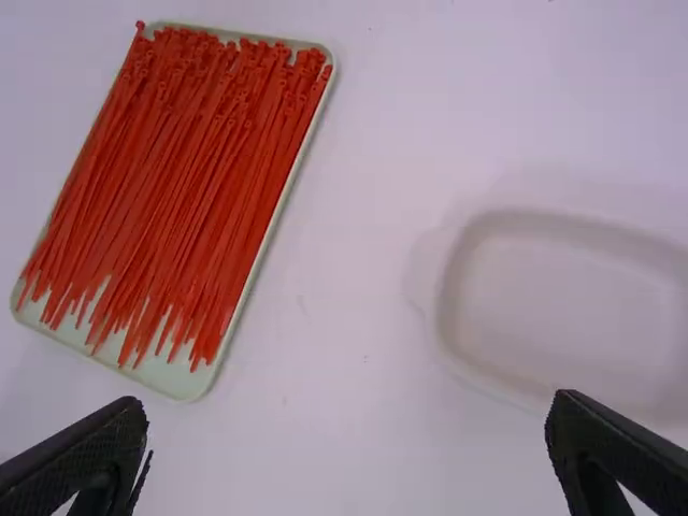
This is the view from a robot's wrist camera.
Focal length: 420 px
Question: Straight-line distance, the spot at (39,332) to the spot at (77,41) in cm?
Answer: 36.9

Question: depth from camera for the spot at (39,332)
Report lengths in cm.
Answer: 43.9

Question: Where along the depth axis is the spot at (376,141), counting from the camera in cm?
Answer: 40.1

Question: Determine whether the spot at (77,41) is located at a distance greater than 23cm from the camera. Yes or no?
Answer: yes

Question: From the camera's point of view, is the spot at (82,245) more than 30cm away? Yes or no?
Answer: yes

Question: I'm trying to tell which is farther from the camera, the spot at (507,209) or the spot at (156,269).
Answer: spot at (156,269)

